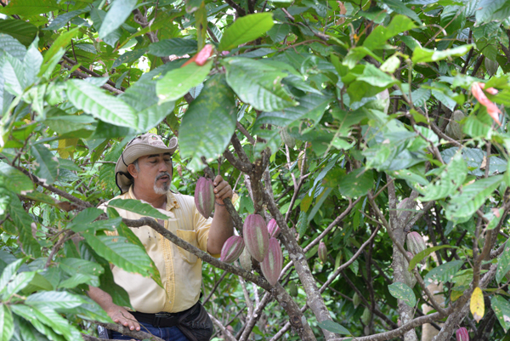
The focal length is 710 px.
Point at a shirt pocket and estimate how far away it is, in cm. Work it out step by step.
Pixel: (190, 241)
Endpoints: (185, 230), (190, 264)
Size in pixels = sqrt((190 - 185)^2 + (264 - 230)^2) = 34 px
Real size ≈ 15.4 cm
Distance = focal length * real size / size in pixels = 710 * 15.4 / 34 = 321.6 cm
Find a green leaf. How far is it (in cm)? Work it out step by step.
Pixel: (208, 122)
Endpoints: (192, 167), (223, 76)
Size in pixels = sqrt((223 - 192)^2 + (167 - 76)^2) = 96 px
Real size ≈ 24.9 cm
Distance = focal length * real size / size in pixels = 710 * 24.9 / 96 = 184.2 cm
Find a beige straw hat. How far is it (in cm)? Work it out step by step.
Pixel: (137, 152)
Endpoints: (115, 177), (174, 137)
Size in pixels = sqrt((174 - 115)^2 + (177 - 137)^2) = 71 px
Real size ≈ 32.2 cm
Distance = focal length * real size / size in pixels = 710 * 32.2 / 71 = 322.0 cm
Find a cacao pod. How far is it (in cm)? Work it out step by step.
Pixel: (256, 236)
Endpoints: (252, 214), (261, 261)
Size in pixels = sqrt((261 - 252)^2 + (261 - 214)^2) = 48 px
Real size ≈ 16.8 cm
Distance = focal length * real size / size in pixels = 710 * 16.8 / 48 = 248.5 cm
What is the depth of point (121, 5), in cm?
184.4
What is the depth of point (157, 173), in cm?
318.2
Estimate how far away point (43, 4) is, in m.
2.359
